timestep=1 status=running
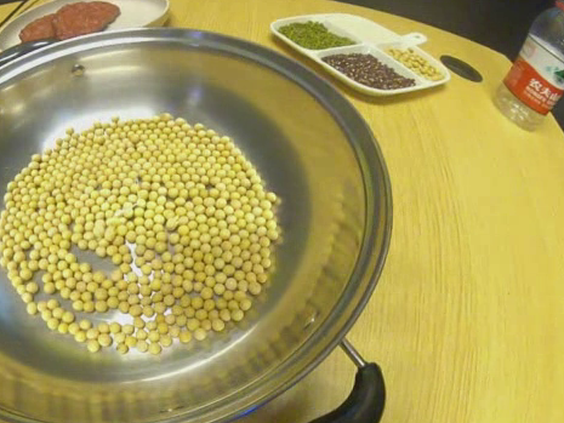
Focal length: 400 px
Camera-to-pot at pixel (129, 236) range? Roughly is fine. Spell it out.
twenty centimetres

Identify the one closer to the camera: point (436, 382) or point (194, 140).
point (436, 382)

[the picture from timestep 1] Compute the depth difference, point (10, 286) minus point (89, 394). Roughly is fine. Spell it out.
three centimetres

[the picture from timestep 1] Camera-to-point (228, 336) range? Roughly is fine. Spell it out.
seventeen centimetres

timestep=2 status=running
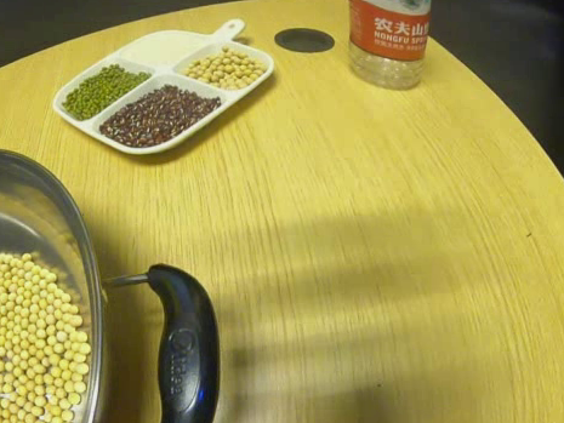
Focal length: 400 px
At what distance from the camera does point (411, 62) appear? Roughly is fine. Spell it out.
twenty-eight centimetres

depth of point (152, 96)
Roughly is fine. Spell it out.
twenty-nine centimetres

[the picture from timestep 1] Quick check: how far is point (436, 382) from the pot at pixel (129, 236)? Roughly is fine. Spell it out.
twenty centimetres

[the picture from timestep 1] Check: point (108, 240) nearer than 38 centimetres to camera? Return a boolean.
true

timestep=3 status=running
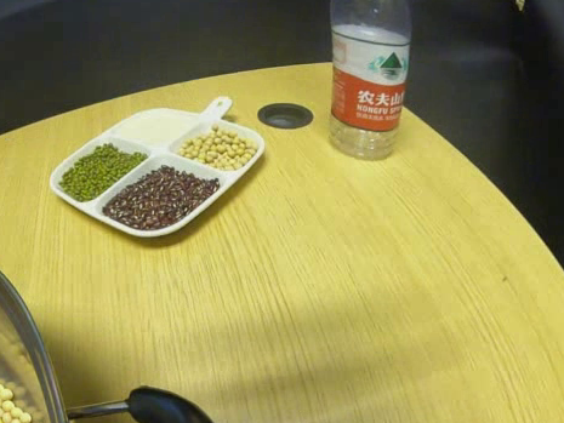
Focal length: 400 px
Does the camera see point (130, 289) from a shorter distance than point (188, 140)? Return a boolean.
true

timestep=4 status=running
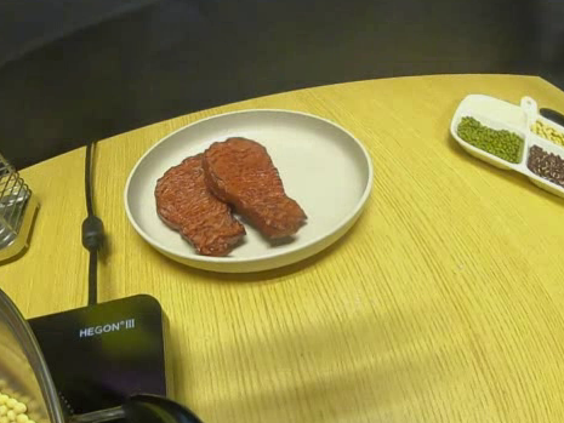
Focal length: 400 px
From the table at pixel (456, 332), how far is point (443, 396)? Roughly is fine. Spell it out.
five centimetres

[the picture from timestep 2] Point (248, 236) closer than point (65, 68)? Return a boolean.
true

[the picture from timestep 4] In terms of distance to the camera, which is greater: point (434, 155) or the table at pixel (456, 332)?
point (434, 155)

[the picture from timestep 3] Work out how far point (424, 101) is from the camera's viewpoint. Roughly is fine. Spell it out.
fifty-seven centimetres

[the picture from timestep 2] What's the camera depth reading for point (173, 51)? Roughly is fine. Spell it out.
thirty-four centimetres

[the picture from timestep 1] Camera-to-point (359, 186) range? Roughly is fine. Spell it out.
eighteen centimetres

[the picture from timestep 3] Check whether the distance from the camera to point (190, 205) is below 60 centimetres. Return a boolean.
true

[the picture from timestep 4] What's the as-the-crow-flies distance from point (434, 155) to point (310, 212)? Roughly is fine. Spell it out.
sixteen centimetres

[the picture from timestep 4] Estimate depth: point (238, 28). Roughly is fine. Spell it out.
forty-five centimetres

